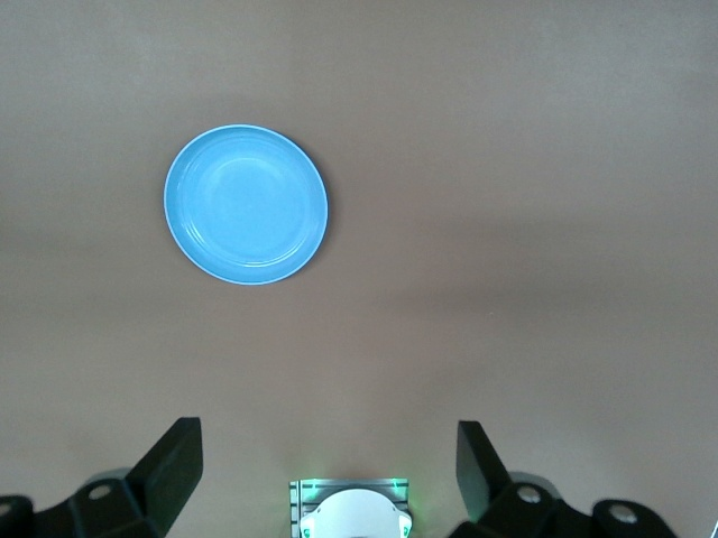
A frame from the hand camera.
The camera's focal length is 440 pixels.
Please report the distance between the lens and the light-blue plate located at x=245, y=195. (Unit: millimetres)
Roughly 545 millimetres.
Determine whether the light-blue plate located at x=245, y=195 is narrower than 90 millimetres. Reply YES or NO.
NO.
